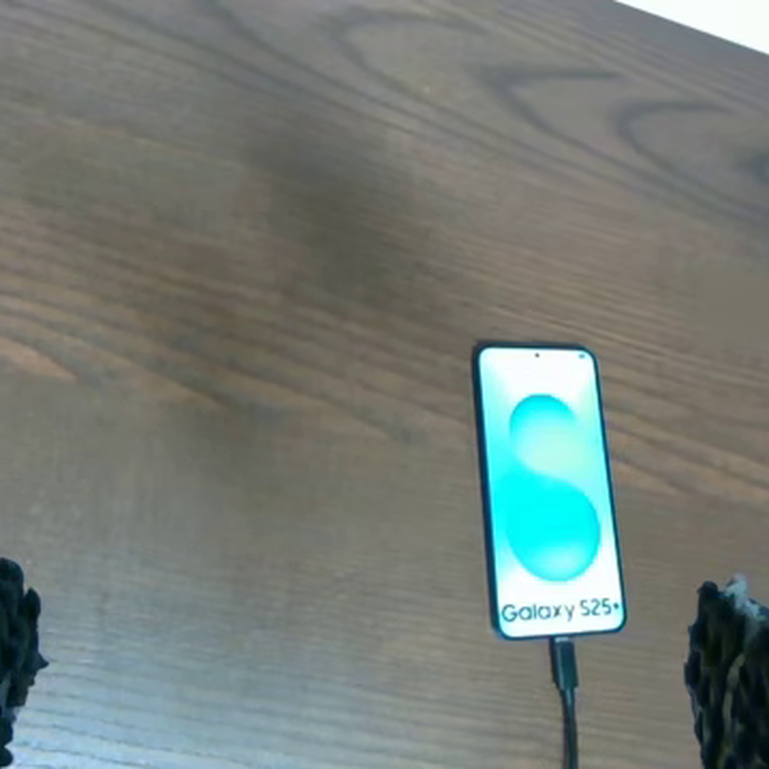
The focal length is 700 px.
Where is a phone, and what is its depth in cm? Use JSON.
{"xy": [556, 573], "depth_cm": 36.8}
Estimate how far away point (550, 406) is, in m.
0.39
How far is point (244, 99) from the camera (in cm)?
40.2
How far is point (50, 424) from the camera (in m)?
0.33
